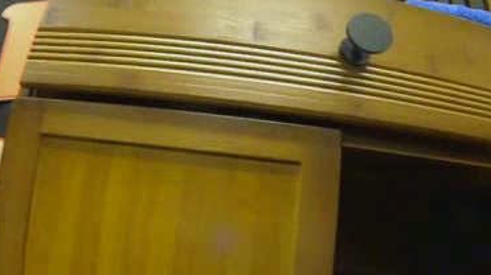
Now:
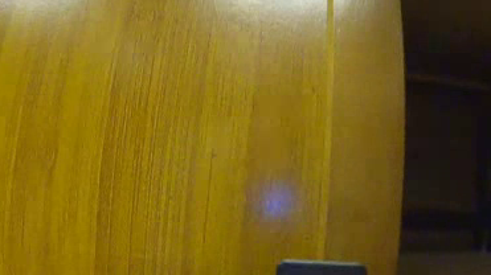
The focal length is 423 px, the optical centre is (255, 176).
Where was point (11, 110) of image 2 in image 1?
[110, 244]
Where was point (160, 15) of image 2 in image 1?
[200, 194]
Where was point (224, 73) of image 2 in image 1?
[237, 230]
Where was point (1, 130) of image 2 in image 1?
[104, 255]
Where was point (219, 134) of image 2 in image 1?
[234, 263]
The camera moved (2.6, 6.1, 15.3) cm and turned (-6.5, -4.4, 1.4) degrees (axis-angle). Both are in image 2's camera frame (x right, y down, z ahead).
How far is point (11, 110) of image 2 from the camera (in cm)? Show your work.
Match in image 1: (110, 244)
Lens distortion: too large to triangulate
Estimated depth ≈ 17.1 cm
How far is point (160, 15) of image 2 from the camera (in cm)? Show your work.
Match in image 1: (200, 194)
Lens distortion: too large to triangulate
Estimated depth ≈ 17.4 cm
